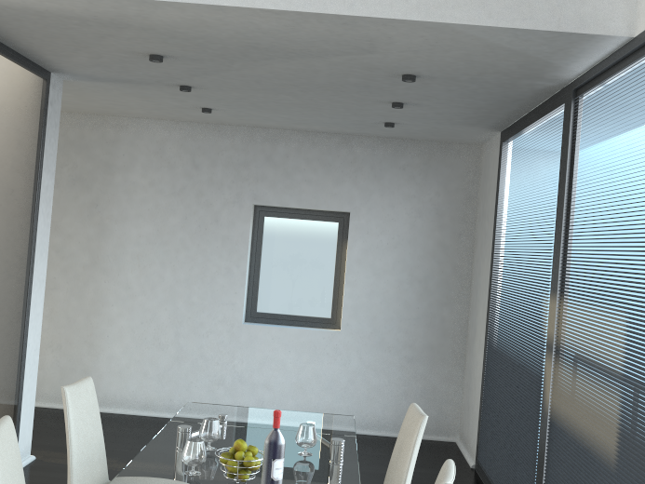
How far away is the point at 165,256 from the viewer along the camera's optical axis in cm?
756

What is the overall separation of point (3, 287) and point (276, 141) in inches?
122

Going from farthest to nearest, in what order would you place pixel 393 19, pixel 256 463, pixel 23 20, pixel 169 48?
pixel 169 48, pixel 23 20, pixel 393 19, pixel 256 463

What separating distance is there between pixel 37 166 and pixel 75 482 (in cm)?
262

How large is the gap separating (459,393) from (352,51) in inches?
162

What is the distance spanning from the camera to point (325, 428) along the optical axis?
4260 mm

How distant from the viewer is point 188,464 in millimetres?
3240

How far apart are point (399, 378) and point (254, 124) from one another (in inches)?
104

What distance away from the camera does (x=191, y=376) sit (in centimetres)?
755

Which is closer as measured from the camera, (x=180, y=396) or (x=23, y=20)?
(x=23, y=20)

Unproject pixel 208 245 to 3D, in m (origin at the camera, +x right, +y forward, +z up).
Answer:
(-1.05, 7.56, -0.03)

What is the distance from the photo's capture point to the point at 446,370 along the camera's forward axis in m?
7.51

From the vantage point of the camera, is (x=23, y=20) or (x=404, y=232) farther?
(x=404, y=232)

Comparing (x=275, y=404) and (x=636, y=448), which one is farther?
(x=275, y=404)

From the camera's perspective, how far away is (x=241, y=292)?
7.55 meters

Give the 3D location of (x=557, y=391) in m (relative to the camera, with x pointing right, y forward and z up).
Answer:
(1.25, 4.40, -0.80)

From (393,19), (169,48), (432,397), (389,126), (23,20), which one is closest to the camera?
(393,19)

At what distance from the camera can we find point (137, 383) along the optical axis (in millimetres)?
7561

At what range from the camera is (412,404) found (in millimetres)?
3918

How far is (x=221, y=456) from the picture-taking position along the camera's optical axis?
3.18 m

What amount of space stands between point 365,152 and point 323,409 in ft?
7.78

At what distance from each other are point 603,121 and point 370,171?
11.8 ft

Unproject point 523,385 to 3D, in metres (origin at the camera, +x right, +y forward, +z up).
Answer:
(1.25, 5.15, -0.90)
